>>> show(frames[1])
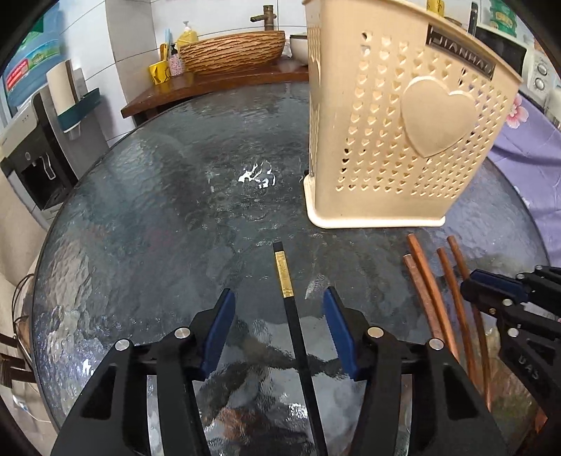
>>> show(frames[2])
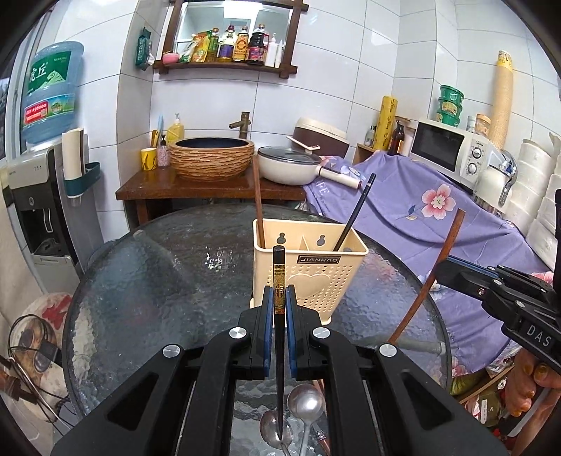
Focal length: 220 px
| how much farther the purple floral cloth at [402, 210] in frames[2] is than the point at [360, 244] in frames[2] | 54.5 cm |
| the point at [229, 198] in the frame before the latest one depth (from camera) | 18.7 cm |
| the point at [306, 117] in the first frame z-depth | 28.6 cm |
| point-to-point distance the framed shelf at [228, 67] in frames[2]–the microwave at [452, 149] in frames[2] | 116.3 cm |
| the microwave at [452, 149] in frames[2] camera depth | 68.8 cm |
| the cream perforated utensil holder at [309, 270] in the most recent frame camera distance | 25.7 cm |
